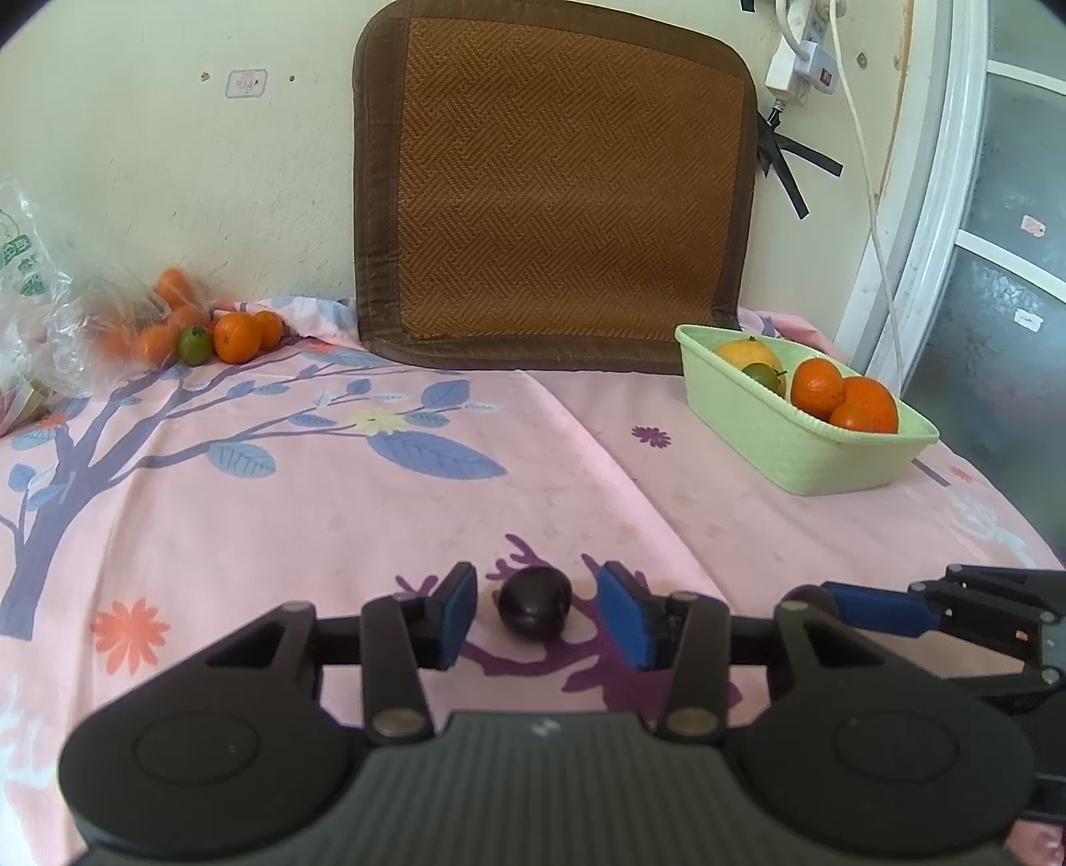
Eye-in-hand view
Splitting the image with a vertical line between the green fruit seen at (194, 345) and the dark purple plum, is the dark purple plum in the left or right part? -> right
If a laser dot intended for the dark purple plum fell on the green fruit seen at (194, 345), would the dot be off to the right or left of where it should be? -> left
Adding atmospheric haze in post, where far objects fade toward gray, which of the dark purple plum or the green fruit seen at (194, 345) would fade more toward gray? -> the green fruit
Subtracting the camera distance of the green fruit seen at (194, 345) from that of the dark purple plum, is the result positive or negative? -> negative
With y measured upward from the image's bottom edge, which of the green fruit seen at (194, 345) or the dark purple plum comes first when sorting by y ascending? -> the dark purple plum
